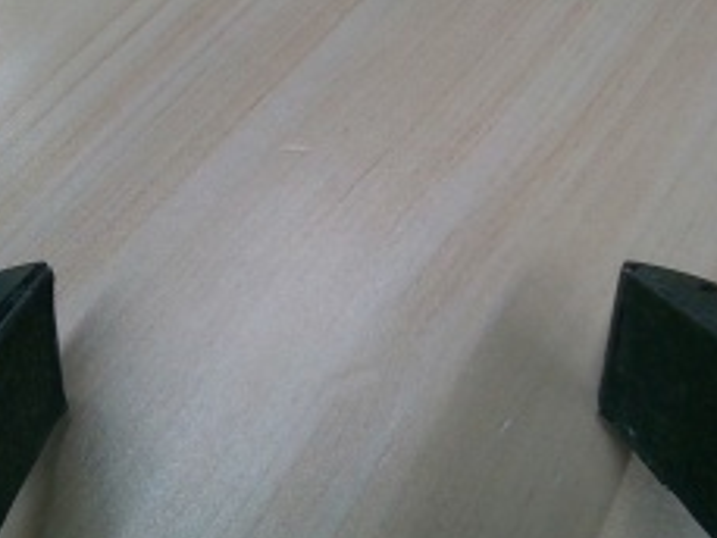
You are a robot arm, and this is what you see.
far object the surface at (292, 214) vs the surface at (602, 82):
The surface at (602, 82).
depth reading for the surface at (289, 17):
13.9 centimeters.
closest to lens, the surface at (189, 251) or the surface at (36, 10):
The surface at (189, 251).
